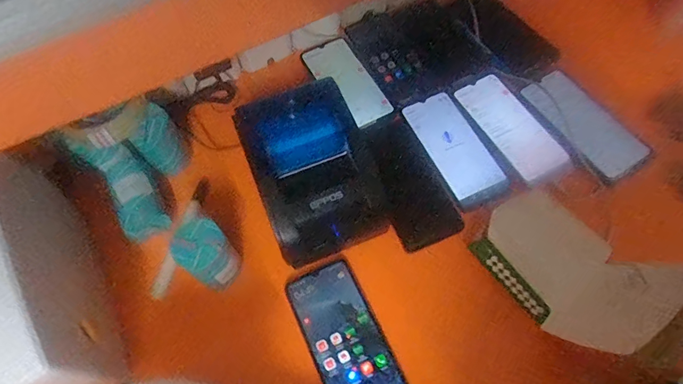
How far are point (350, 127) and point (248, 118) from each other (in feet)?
0.375

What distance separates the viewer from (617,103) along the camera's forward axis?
65.5 cm

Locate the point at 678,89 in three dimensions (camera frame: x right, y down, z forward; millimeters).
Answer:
(451, -137, 558)

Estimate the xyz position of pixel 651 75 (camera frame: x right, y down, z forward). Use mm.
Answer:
(421, -158, 565)

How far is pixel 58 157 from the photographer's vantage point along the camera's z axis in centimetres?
44.0

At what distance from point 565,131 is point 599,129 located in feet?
0.110

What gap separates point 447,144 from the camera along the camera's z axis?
50.8 cm

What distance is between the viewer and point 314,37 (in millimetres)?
576

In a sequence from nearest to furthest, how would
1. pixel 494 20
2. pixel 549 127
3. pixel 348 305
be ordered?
pixel 348 305
pixel 549 127
pixel 494 20

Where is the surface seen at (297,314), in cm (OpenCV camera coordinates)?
(-4.6, 12.8, 43.5)

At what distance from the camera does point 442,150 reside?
506 mm

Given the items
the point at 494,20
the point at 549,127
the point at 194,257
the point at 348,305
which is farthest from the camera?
the point at 494,20

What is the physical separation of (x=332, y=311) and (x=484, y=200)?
212mm

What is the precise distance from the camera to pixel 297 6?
619 millimetres

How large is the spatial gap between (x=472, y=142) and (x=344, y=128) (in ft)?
0.518

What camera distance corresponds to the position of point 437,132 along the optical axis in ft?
1.683

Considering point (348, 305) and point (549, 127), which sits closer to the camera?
point (348, 305)

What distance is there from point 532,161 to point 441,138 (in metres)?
0.107

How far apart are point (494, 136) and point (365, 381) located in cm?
31.5

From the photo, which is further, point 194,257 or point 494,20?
point 494,20

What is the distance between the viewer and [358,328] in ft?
1.390

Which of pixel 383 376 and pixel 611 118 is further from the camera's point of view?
pixel 611 118

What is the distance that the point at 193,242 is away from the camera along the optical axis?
39.5cm
